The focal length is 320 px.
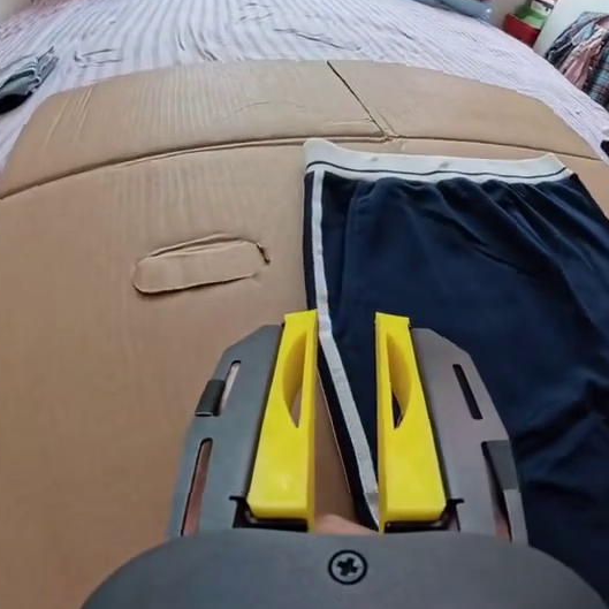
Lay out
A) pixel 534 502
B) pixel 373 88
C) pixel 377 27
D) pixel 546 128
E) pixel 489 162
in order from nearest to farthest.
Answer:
pixel 534 502 < pixel 489 162 < pixel 373 88 < pixel 546 128 < pixel 377 27

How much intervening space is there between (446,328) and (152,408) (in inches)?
11.83

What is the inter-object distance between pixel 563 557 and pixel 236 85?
863mm

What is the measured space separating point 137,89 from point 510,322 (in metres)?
0.74

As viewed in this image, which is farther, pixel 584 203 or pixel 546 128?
pixel 546 128

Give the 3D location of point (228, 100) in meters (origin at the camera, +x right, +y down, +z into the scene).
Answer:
(-0.140, -0.357, 0.504)

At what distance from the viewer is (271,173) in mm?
422

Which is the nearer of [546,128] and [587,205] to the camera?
[587,205]

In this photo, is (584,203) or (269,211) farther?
(584,203)

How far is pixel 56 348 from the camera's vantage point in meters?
0.28

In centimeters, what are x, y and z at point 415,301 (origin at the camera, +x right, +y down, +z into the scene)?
(11.9, -0.4, 33.7)

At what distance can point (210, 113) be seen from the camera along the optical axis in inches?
18.84

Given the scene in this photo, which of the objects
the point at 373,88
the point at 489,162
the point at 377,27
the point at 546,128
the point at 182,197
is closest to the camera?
the point at 182,197

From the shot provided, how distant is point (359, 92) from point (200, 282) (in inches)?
20.74

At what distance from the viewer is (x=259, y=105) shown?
505 millimetres

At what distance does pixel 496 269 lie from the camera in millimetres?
376

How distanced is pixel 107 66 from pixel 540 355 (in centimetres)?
106.8

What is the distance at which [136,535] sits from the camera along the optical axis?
0.21m

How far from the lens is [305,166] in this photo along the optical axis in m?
0.44

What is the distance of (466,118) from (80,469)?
2.897 feet

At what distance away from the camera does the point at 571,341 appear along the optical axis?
334mm

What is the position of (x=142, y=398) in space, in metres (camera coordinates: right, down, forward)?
(-0.147, 0.082, 0.266)

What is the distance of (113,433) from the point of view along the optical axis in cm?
24.7
